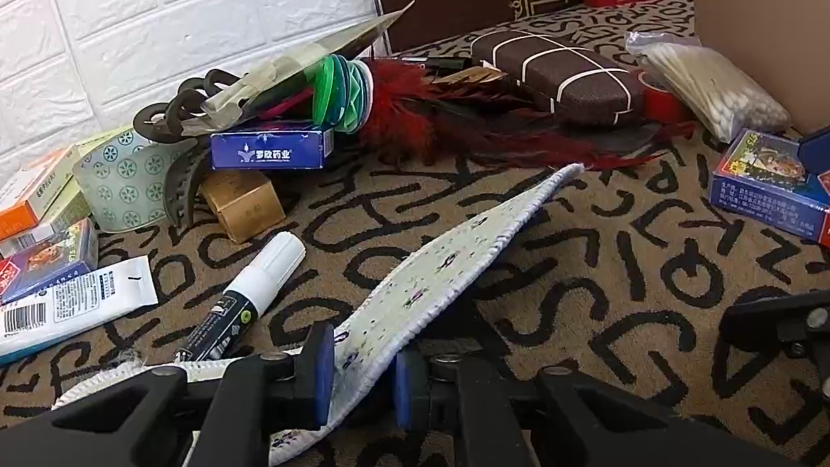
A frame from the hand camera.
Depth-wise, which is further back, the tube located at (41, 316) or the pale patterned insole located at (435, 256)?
the tube
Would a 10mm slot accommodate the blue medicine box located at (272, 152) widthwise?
no
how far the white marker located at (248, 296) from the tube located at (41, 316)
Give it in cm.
~10.3cm
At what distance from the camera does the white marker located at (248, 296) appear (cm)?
~17.8cm
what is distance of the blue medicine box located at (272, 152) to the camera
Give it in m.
~0.211m
